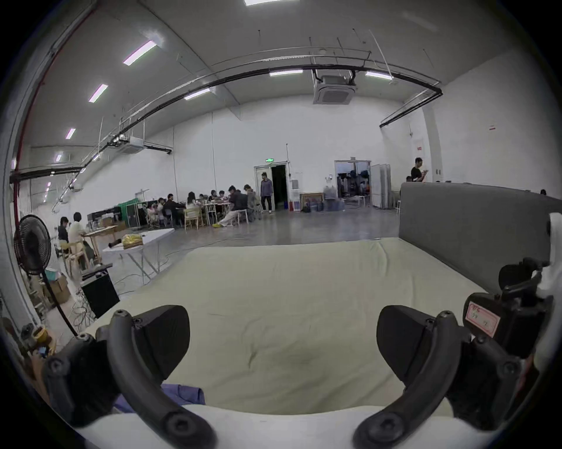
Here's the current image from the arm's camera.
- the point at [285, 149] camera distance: 6.67 m.
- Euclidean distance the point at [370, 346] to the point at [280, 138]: 7.43 m.
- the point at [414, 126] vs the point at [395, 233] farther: The point at [414, 126].
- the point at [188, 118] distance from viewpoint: 6.48 m.
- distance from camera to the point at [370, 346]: 0.39 m.
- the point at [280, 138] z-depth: 6.56 m.
